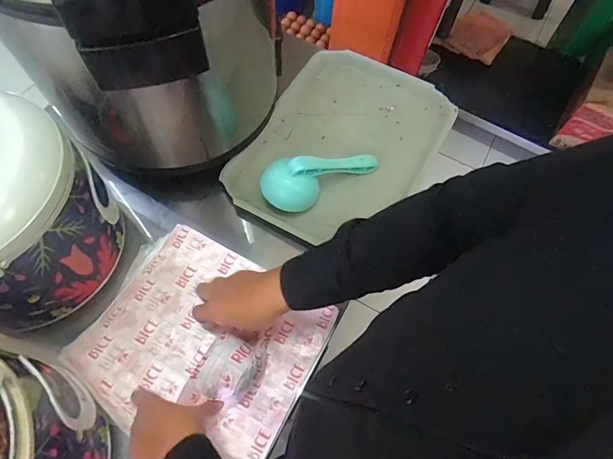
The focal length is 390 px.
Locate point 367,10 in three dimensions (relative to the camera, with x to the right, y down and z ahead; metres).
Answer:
(0.207, -0.740, 1.331)

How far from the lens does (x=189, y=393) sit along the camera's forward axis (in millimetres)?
521

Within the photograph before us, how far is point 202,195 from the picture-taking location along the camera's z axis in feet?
2.28

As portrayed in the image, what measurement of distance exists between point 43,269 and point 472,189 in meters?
0.47

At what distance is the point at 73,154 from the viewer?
18.22 inches

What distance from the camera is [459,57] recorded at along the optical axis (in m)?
1.83

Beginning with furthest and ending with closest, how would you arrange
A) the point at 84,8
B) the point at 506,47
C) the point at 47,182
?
the point at 506,47, the point at 47,182, the point at 84,8

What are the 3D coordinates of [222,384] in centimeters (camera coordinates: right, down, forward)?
(-10.6, 19.4, 49.5)

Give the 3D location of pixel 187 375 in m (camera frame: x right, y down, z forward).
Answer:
(-0.160, 0.198, 0.532)

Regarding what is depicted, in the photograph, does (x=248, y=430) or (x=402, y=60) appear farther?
(x=402, y=60)

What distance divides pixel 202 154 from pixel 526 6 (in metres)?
2.40

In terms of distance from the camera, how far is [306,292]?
0.45 metres

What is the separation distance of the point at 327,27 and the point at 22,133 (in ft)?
4.59

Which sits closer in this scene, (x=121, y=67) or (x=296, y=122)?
(x=121, y=67)

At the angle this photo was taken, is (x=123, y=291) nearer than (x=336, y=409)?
No

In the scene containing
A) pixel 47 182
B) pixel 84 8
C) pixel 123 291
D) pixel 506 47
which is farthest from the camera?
pixel 506 47

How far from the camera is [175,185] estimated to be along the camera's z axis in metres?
0.67

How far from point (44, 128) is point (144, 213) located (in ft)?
0.69

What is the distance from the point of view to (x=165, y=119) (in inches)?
23.29

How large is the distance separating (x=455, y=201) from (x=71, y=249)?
17.44 inches

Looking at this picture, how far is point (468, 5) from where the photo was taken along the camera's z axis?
2374 millimetres

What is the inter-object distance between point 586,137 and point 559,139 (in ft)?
0.29

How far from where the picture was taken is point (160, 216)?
64.6cm
